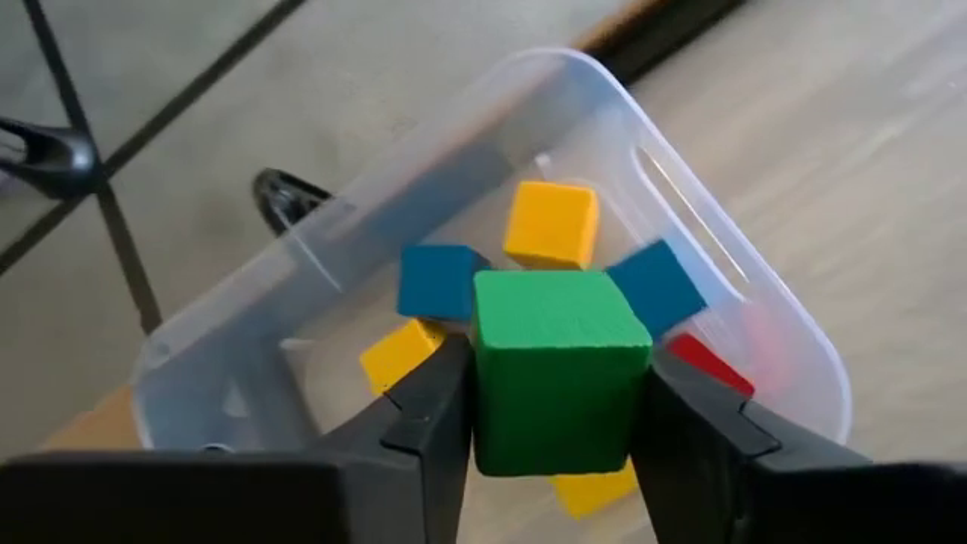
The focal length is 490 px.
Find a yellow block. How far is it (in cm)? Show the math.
Position in the image: (404, 348)
Endpoints: (368, 375), (437, 326)
Span in pixels = √((437 - 368)² + (375 - 326)²) = 85 px
True span ≈ 3.5 cm
Distance from the camera = focal length × true span / span in pixels = 490 × 3.5 / 85 = 20.2 cm
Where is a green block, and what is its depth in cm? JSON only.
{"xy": [562, 334], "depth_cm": 8.4}
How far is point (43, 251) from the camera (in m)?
1.591
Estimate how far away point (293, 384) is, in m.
0.236
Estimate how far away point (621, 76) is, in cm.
21.0
